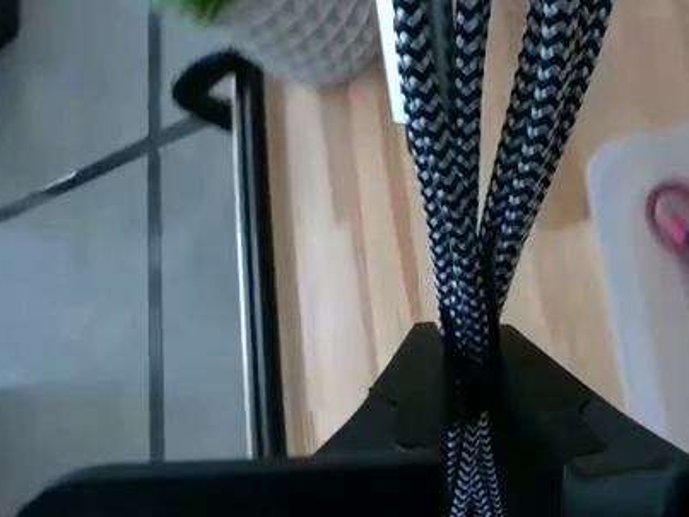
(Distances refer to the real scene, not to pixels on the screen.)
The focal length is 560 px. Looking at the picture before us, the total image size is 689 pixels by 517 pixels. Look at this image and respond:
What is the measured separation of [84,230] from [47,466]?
90.8cm

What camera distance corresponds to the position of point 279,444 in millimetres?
460

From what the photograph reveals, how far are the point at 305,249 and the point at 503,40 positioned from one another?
0.754 feet

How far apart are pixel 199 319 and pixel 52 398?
855 millimetres

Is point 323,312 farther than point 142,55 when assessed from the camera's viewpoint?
No

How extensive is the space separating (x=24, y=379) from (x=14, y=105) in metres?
1.28

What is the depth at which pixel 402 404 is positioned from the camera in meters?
0.07

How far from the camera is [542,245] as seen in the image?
1.121ft

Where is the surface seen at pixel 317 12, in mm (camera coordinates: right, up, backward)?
(-18, 178, -409)

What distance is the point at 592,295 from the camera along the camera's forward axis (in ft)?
1.03

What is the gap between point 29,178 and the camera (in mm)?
2660

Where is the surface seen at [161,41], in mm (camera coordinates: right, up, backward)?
(-671, 810, -2187)

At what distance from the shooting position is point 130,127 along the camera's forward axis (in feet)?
7.36

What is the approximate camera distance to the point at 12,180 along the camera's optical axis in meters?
2.74

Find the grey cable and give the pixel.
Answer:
(467, 151)

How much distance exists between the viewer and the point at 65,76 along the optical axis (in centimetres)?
257.4

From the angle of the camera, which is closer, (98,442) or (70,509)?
(70,509)

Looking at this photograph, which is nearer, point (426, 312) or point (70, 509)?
point (70, 509)
